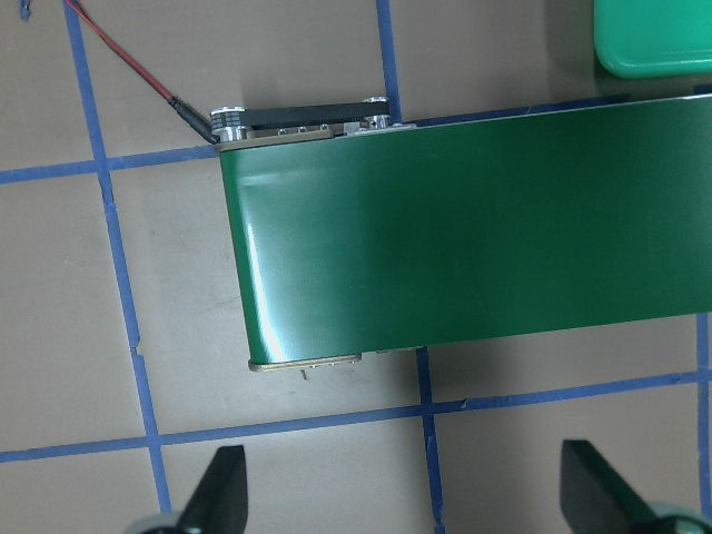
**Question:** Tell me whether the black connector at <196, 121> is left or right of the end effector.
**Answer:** Easy: left.

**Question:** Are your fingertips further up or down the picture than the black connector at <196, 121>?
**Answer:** The fingertips are further down in the picture.

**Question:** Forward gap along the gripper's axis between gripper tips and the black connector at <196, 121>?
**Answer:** 0.261 m along the approach axis.

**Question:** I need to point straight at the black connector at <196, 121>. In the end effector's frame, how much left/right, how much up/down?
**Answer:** It's 0.142 m to the left and 0.144 m up in the gripper's frame.

